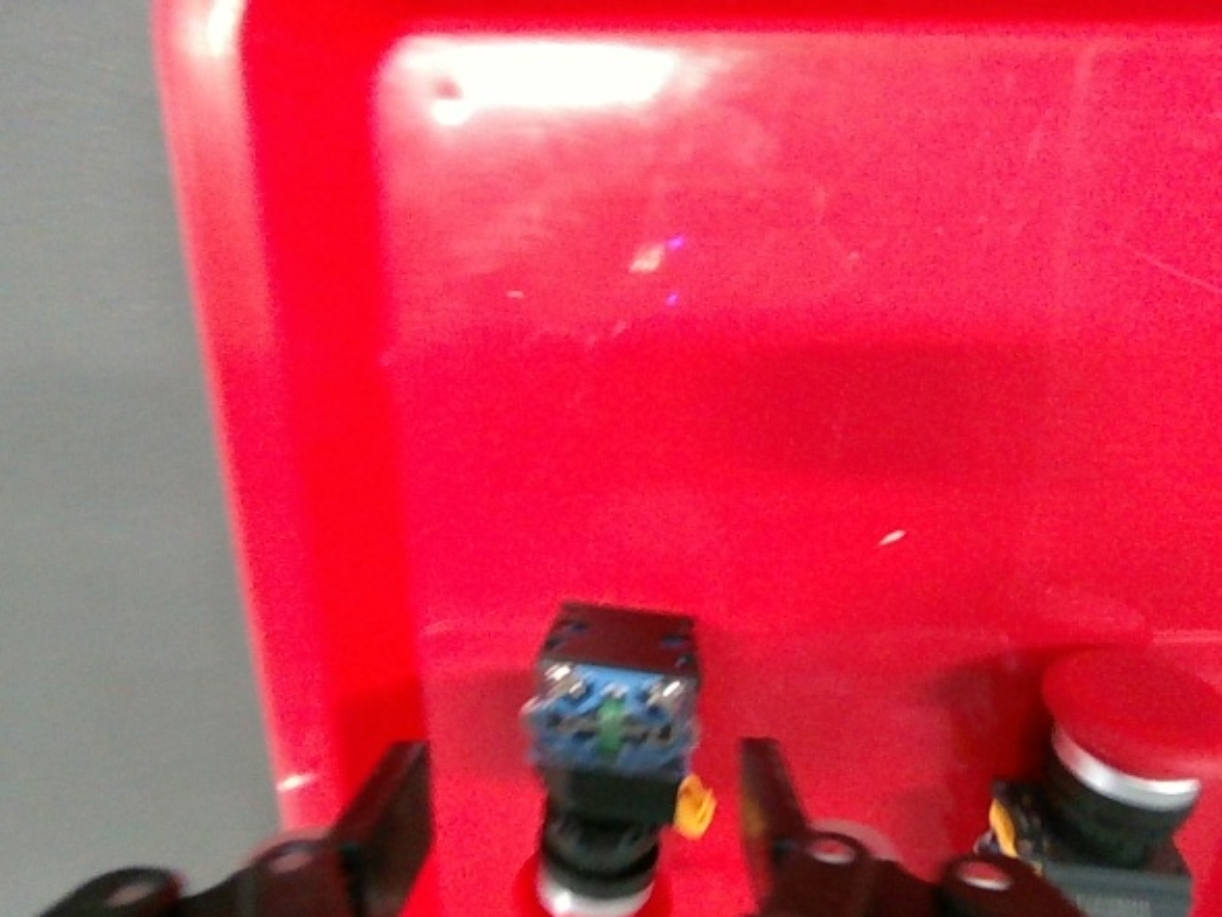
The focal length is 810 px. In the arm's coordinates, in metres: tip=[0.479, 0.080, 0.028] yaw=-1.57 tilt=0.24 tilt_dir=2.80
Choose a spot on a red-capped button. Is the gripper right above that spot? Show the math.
Red-capped button: pixel (612, 732)
Spot straight below the gripper: (590, 788)
Gap right in the image ~ 0.005 m
Gap up in the image ~ 0.014 m
Image right, in the arm's axes = (cos(yaw), sin(yaw)) = (cos(-1.57), sin(-1.57)) = (0.001, -1.000)
Image up, in the arm's axes = (-sin(yaw), cos(yaw)) = (1.000, 0.001)
Move = gap right * image right + gap up * image up = 0.005 * (0.001, -1.000) + 0.014 * (1.000, 0.001) = (0.014, -0.005) m
Goal = tip + move = (0.479, 0.080) + (0.014, -0.005) = (0.493, 0.075) m
Distance to move = sqrt(0.014**2 + (-0.005)**2) = 0.015 m
Lined up (within 0.02 m)? 0.015 < 0.02, so yes
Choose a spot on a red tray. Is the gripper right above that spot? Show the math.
Red tray: pixel (797, 373)
Spot straight below the gripper: (590, 788)
Gap right in the image ~ 0.043 m
Gap up in the image ~ 0.084 m
Image right, in the arm's axes = (cos(yaw), sin(yaw)) = (cos(-1.57), sin(-1.57)) = (0.001, -1.000)
Image up, in the arm's axes = (-sin(yaw), cos(yaw)) = (1.000, 0.001)
Move = gap right * image right + gap up * image up = 0.043 * (0.001, -1.000) + 0.084 * (1.000, 0.001) = (0.084, -0.043) m
Goal = tip + move = (0.479, 0.080) + (0.084, -0.043) = (0.563, 0.037) m
Distance to move = sqrt(0.084**2 + (-0.043)**2) = 0.094 m
Lined up (within 0.02 m)? 0.094 >= 0.02, so no
